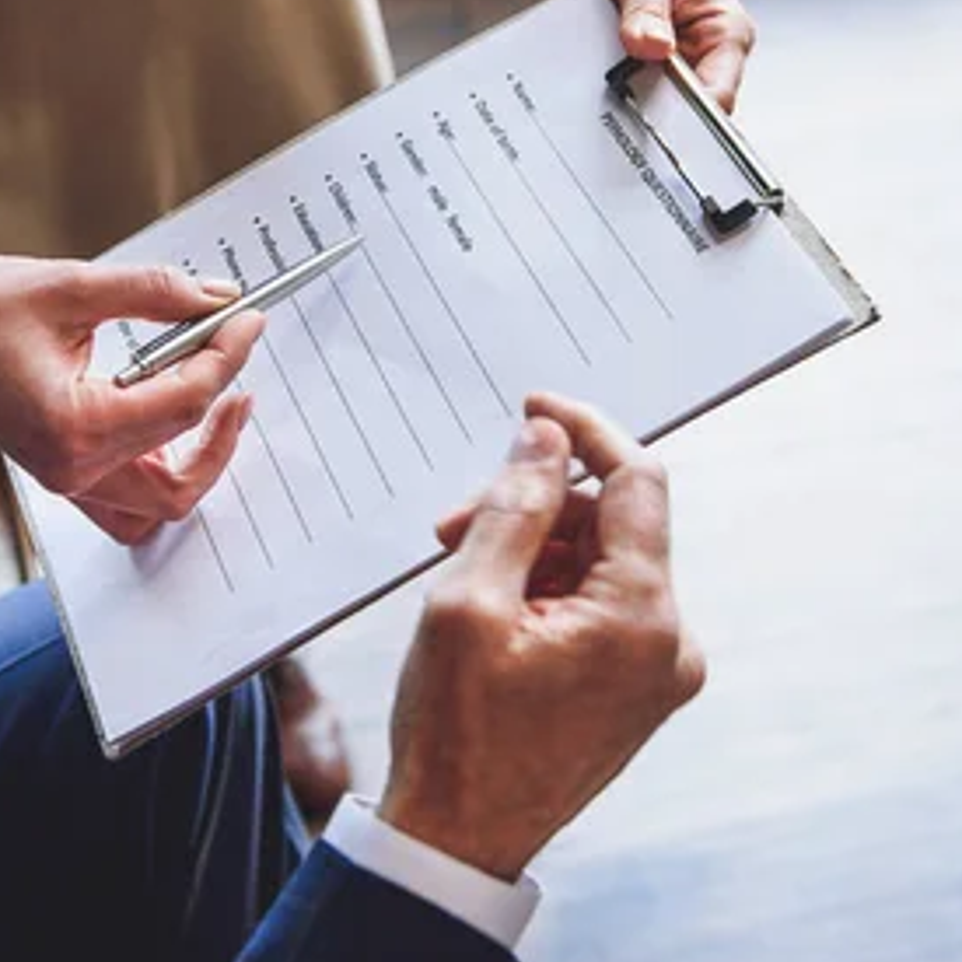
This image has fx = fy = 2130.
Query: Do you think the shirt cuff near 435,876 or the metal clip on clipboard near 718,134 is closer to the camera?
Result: Of the shirt cuff near 435,876 and the metal clip on clipboard near 718,134, the camera is closer to the shirt cuff.
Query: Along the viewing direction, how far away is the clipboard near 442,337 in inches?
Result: Relative to the camera, the clipboard near 442,337 sits at a depth of 31 inches.
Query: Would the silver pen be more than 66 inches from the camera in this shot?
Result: no
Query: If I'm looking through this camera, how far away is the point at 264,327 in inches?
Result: From the lens, the point at 264,327 is about 32 inches away.
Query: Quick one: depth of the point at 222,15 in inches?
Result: The point at 222,15 is at a depth of 41 inches.
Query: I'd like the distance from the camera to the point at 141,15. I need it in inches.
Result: The distance from the camera to the point at 141,15 comes out to 40 inches.
